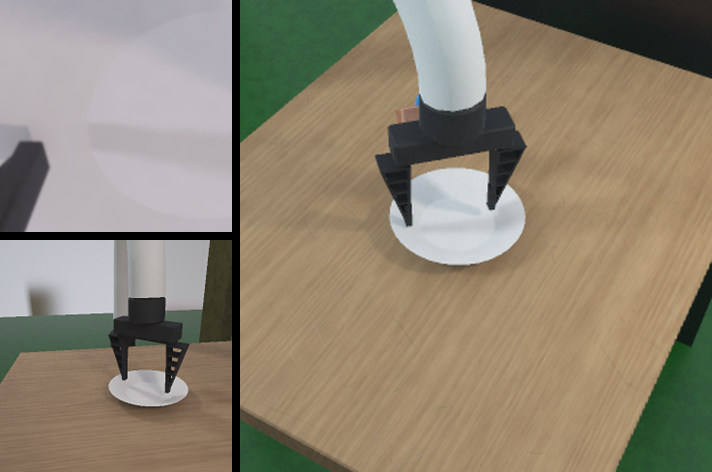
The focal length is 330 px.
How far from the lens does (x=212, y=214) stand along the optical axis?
0.427 ft

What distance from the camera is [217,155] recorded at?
0.112 metres

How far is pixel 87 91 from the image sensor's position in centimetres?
10.2

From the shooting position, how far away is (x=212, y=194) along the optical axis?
123mm

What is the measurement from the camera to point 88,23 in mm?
84
